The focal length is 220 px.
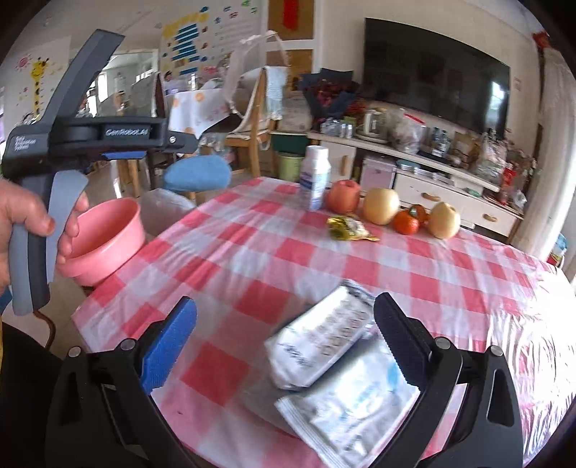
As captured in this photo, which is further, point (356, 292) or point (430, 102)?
point (430, 102)

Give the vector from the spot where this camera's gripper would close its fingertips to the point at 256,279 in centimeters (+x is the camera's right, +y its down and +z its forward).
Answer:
(-4.1, 2.6, 17.0)

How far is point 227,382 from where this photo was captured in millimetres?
178

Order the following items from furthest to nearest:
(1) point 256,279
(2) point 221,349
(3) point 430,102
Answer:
(3) point 430,102, (1) point 256,279, (2) point 221,349

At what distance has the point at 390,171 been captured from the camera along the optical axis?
1260 millimetres

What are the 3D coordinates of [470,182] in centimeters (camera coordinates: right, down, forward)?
(128.1, -36.0, 108.3)

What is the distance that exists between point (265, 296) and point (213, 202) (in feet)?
0.960

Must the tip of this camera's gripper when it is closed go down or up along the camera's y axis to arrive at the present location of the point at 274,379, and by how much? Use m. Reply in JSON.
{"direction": "down", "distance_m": 0.082}

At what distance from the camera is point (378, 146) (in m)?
1.237

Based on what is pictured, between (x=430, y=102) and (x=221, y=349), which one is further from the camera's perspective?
(x=430, y=102)

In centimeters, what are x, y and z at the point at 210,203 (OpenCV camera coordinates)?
(-16.8, -7.0, 47.3)

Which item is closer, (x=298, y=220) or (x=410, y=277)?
(x=410, y=277)

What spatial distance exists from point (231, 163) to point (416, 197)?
5.196 ft

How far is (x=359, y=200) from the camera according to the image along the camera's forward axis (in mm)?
445

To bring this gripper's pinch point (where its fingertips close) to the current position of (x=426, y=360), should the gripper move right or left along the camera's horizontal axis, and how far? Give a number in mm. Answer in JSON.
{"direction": "right", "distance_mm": 49}

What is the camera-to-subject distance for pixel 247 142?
136.2cm

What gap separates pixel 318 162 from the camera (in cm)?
40.8

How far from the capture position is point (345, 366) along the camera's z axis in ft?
0.535

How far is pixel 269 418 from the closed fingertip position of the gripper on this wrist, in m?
0.125

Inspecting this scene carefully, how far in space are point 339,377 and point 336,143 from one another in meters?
1.421

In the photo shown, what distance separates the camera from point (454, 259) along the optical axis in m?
0.344

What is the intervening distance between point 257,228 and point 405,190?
126.3 centimetres

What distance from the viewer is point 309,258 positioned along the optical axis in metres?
0.341

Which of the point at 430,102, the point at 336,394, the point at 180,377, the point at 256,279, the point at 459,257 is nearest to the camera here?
the point at 336,394

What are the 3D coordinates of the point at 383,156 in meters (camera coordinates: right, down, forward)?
(0.686, -0.541, 1.348)

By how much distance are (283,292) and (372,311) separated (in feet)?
0.389

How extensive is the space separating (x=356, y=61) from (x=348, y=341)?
1.777 meters
